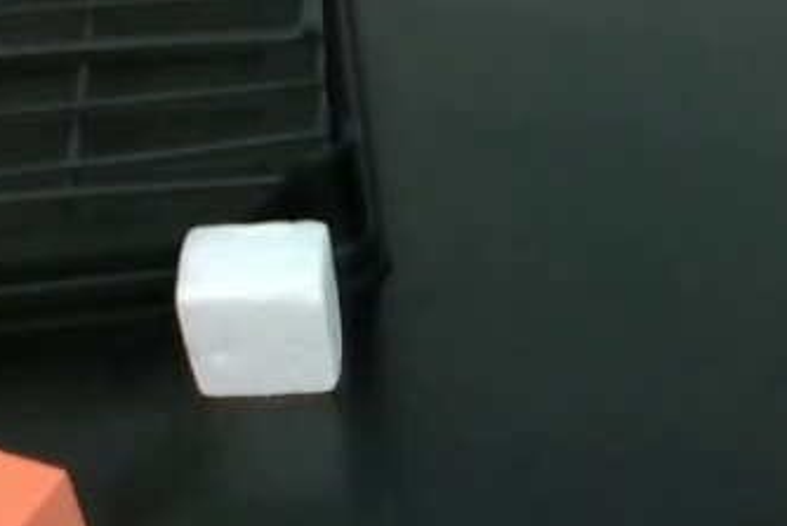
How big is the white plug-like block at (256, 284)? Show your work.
Physical size ≈ 4.5 cm
Edges: (253, 225), (263, 395)
Size in the image = √((263 − 253)² + (395 − 225)²) = 170 px
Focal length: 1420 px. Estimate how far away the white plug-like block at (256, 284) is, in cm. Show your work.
Depth = focal length × physical size ÷ size in the image = 1420 × 4.5 ÷ 170 = 37.6 cm
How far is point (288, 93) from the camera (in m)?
0.482
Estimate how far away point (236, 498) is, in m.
0.348
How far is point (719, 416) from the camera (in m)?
0.371
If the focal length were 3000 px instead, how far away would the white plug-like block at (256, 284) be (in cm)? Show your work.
Depth = focal length × physical size ÷ size in the image = 3000 × 4.5 ÷ 170 = 79.4 cm
